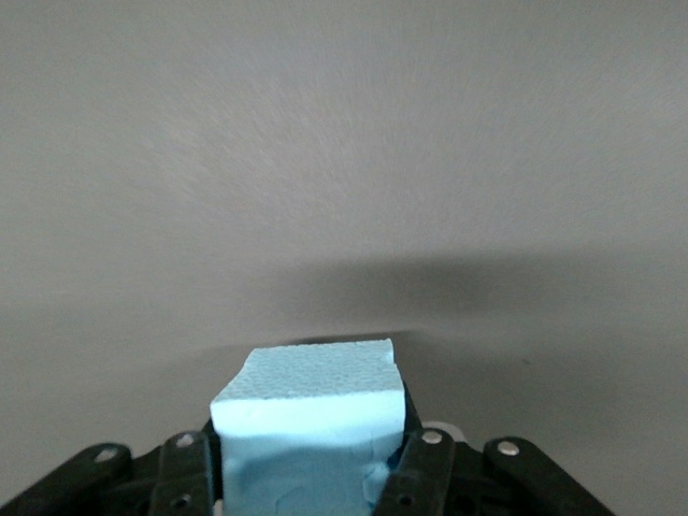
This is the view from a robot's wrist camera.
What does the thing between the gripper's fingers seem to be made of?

It seems to be made of foam or sponge.

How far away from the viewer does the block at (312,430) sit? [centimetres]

11.7cm

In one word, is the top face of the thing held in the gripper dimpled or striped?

Dimpled

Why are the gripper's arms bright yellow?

The gripper's arms are actually black, not bright yellow.

